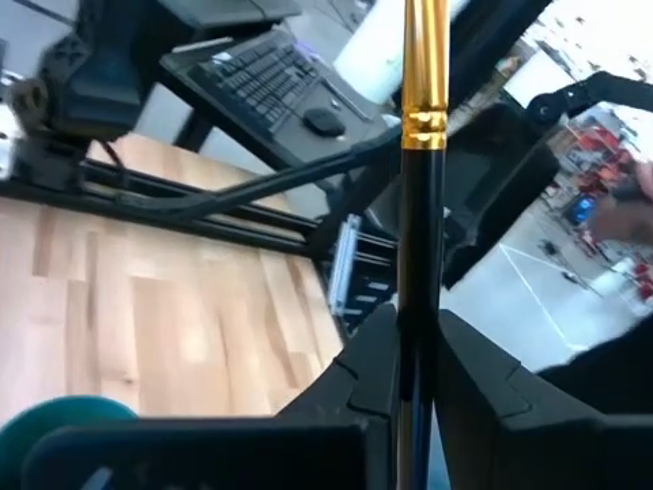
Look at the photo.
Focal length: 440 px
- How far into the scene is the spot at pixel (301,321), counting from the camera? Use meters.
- 0.605m
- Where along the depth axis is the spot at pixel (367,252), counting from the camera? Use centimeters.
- 78.3cm
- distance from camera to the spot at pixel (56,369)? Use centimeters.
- 39.2cm
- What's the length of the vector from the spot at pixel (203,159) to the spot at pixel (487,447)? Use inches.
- 27.4in
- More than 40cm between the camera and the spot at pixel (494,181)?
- yes
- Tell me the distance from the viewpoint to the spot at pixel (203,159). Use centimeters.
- 70.4cm
